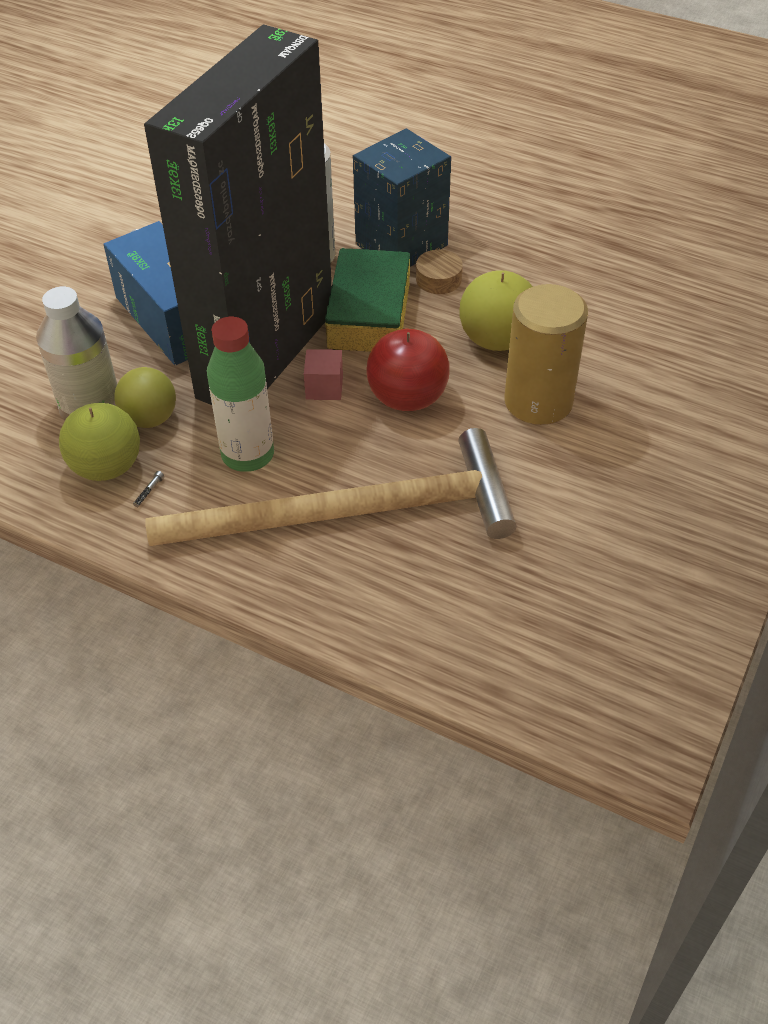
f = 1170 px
Depth to the spot at x=117, y=249, please.
Its depth is about 1.173 m.
Tell me how far it is between the box at x=402, y=195 and the sponge at x=366, y=298.
My estimate is 0.113 m.
I want to know how far the hammer at x=355, y=502 is from the bottle at x=74, y=353.
About 0.285 m.
Depth-wise, which is further back, the spot at x=547, y=223 or the bottle at x=74, y=353?
The spot at x=547, y=223, it's more distant.
